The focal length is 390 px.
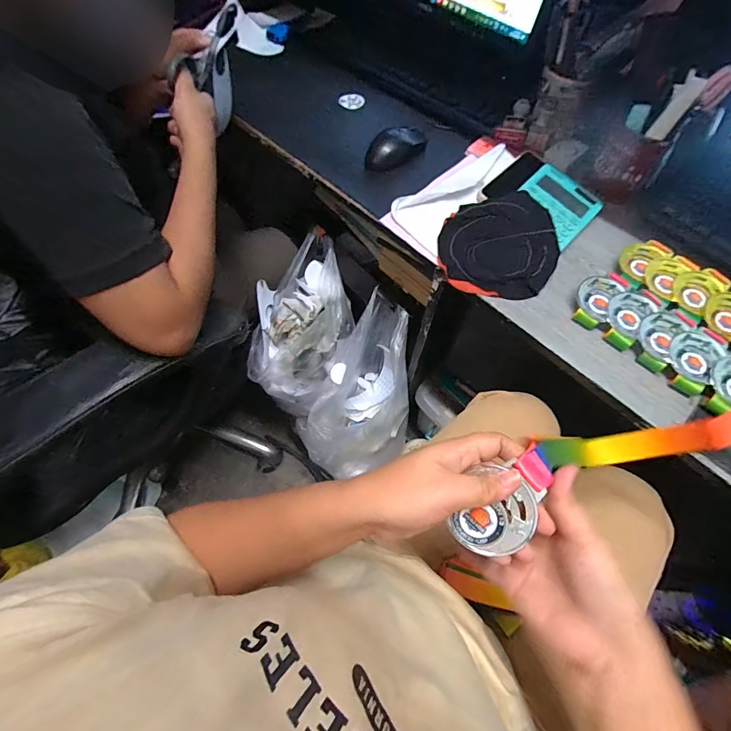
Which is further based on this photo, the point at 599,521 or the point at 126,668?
the point at 599,521

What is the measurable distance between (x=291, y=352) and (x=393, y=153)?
36.8cm

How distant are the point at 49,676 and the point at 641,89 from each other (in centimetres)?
78.3

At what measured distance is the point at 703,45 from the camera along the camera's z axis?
0.466m

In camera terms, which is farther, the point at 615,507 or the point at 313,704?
the point at 615,507

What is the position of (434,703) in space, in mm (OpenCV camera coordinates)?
(45, 224, 256)

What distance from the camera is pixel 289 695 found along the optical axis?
0.661 ft

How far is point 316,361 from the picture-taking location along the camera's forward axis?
2.307 feet

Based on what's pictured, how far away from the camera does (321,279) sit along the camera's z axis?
0.735 meters

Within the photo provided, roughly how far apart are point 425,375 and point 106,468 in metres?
0.621

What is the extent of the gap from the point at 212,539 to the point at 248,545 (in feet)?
0.113

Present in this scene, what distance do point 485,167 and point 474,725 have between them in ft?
2.096

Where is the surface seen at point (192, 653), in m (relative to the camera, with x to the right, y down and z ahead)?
(-0.092, 0.153, 0.206)

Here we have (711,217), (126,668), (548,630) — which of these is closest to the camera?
(126,668)

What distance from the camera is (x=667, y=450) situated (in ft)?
1.147

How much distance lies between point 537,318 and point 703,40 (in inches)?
15.17

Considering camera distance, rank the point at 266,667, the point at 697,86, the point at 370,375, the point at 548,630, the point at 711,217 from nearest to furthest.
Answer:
the point at 266,667 < the point at 548,630 < the point at 697,86 < the point at 711,217 < the point at 370,375

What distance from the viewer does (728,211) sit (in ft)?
1.704

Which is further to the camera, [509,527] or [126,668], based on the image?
[509,527]

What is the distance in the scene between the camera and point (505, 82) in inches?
26.61

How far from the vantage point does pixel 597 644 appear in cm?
24.4

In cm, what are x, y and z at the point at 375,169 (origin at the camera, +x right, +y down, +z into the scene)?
(1.5, -31.2, 61.5)

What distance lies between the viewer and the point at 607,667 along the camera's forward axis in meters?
0.239
